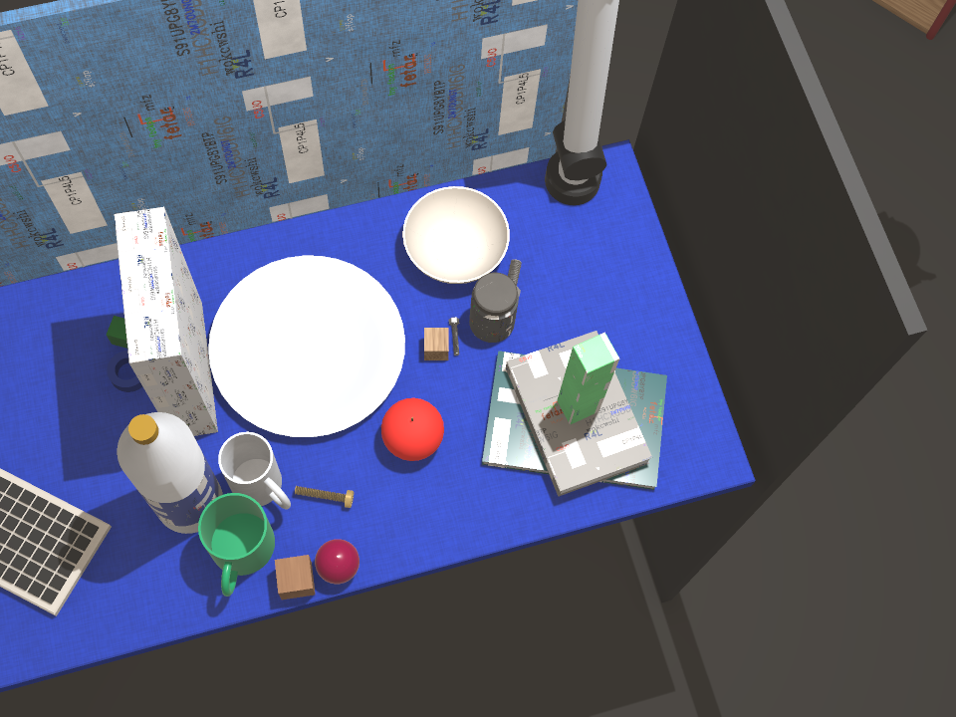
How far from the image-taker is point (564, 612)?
100.83 inches

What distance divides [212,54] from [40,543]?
0.730 metres

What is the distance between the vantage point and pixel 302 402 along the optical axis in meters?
1.777

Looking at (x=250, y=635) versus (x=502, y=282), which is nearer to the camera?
(x=502, y=282)

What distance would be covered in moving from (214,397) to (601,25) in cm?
71.3

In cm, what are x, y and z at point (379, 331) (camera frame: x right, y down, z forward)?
(-13.5, -3.8, 181.1)

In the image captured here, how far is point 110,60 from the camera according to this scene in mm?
1846

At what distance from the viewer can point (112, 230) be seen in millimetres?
2280

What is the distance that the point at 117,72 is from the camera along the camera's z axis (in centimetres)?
187.5

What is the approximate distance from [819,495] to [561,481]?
3.689 feet

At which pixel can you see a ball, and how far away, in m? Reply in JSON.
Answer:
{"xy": [337, 561], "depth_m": 1.650}

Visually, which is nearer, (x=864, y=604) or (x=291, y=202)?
(x=291, y=202)

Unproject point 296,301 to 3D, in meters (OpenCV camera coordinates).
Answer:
(-0.253, -0.080, 1.831)

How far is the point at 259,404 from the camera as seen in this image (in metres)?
1.765

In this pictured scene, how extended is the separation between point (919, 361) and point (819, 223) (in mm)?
1493

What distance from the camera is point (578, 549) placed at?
102.65 inches

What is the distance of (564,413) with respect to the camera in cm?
174.3

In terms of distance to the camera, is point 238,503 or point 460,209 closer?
point 238,503
